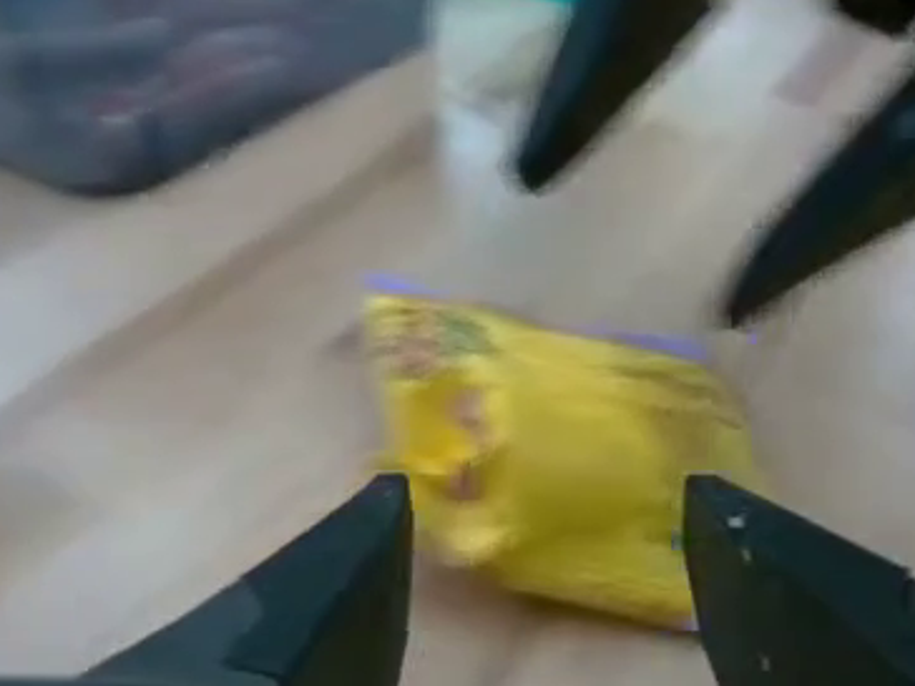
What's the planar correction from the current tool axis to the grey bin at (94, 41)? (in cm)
left 10.6 cm, up 6.3 cm
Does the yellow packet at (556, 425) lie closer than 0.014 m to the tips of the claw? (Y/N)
N
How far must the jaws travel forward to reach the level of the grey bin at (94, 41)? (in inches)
about 4.7 in
